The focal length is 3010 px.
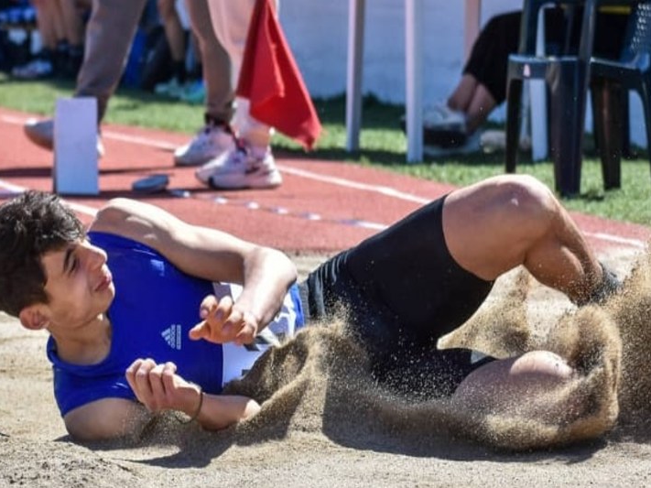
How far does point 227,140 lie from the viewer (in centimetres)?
1703

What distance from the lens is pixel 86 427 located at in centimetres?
687

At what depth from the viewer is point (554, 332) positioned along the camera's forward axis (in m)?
7.10

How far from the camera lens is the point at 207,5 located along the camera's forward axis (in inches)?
641

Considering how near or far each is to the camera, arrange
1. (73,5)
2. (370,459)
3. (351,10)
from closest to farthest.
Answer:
(370,459), (351,10), (73,5)

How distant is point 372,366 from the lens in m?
7.26

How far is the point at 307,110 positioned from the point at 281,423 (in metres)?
7.98

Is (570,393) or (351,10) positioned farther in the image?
(351,10)

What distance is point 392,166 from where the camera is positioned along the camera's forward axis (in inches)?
691

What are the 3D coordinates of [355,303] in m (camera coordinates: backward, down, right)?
(-7.44, 0.15, 0.07)

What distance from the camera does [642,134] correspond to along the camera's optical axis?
19.0m

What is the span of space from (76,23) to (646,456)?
1029 inches

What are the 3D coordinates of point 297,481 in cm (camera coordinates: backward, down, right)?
(-603, 48, -6)

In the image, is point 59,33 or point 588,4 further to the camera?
point 59,33

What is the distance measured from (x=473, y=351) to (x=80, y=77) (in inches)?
382

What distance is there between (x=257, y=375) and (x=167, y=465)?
2.45ft

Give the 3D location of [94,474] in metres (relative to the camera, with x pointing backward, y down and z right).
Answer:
(-5.77, 0.44, -0.44)

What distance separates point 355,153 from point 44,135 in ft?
10.3

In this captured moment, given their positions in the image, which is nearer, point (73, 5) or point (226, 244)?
point (226, 244)

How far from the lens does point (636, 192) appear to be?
14840 millimetres

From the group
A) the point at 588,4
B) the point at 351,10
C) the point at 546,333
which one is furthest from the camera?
the point at 351,10

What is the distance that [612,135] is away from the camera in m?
15.4

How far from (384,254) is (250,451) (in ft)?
3.09
